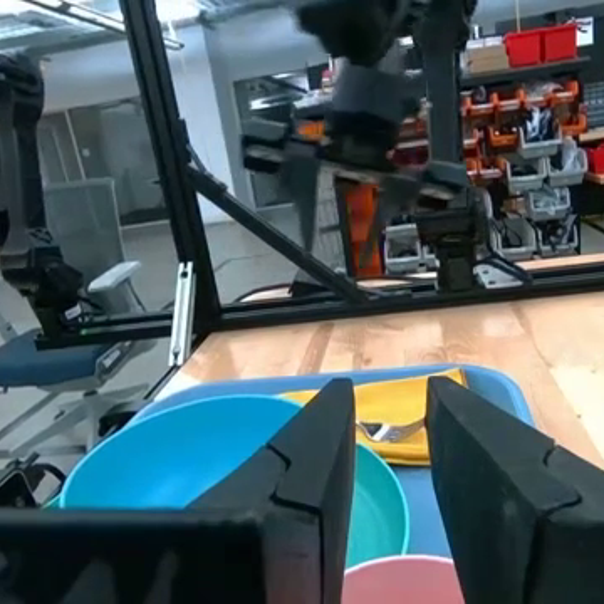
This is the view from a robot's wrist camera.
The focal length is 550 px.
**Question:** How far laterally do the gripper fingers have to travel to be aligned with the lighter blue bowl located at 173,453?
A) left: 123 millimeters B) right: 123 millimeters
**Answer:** A)

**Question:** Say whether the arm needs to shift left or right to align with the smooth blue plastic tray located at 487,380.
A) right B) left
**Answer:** A)

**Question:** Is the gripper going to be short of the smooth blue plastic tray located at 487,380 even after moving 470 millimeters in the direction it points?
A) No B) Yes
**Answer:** A)

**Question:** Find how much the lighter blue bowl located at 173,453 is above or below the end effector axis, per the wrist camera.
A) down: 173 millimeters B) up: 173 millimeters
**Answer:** A)

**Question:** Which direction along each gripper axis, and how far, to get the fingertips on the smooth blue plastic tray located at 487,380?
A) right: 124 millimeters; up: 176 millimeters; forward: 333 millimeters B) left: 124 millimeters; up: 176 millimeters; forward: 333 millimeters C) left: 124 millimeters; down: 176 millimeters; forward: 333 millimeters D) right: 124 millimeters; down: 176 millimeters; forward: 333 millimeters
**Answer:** D)

